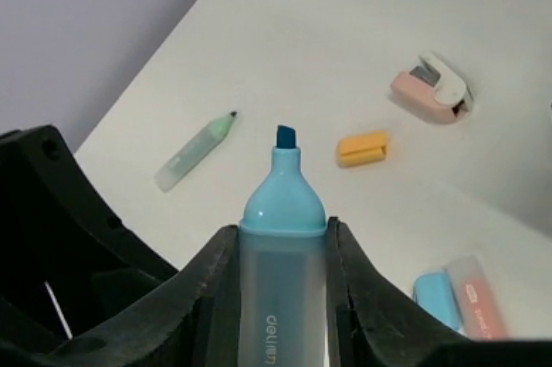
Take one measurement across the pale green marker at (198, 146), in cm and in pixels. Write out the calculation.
Actual size: about 10.7 cm
Endpoints: (157, 186), (235, 112)
Size in pixels = sqrt((235 - 157)^2 + (186 - 112)^2) = 108 px
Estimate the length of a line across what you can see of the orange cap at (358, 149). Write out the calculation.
Actual size: about 4.4 cm
Endpoints: (336, 154), (389, 144)
Size in pixels = sqrt((389 - 336)^2 + (154 - 144)^2) = 54 px
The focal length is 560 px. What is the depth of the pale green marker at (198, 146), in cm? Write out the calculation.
Depth = focal length * actual size / size in pixels = 560 * 10.7 / 108 = 55.5 cm
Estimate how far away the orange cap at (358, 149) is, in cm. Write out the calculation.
Depth = focal length * actual size / size in pixels = 560 * 4.4 / 54 = 45.6 cm
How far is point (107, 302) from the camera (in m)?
0.172
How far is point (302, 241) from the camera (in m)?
0.147
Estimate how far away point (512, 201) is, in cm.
39.7
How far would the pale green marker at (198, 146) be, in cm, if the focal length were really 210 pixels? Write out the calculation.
Depth = focal length * actual size / size in pixels = 210 * 10.7 / 108 = 20.8 cm
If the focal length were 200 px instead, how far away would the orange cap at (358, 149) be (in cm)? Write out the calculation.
Depth = focal length * actual size / size in pixels = 200 * 4.4 / 54 = 16.3 cm
